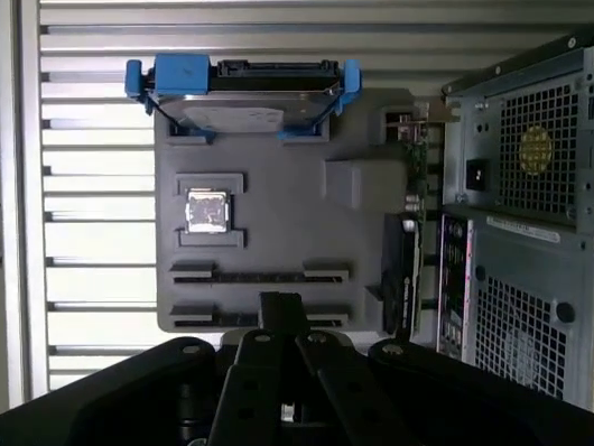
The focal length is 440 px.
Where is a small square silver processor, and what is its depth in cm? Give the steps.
Position in the image: (206, 206)
Edges: (185, 211), (229, 211)
Span in pixels = 229 − 185 = 44 px
True span ≈ 3.5 cm
Depth = focal length × true span ÷ span in pixels = 440 × 3.5 ÷ 44 = 35.0 cm
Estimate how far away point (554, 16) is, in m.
0.368
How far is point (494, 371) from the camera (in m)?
0.288
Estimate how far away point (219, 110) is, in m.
0.254
